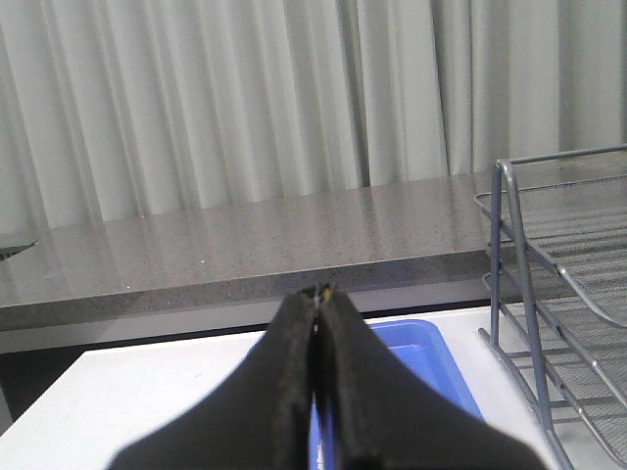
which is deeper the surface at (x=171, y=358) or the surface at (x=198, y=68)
surface at (x=198, y=68)
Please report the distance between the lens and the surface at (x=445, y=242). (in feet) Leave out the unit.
2.6
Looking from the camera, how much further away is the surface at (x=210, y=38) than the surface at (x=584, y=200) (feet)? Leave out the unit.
2.0
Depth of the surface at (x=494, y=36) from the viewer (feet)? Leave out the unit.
4.0
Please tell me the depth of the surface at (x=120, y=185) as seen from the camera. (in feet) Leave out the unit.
4.5
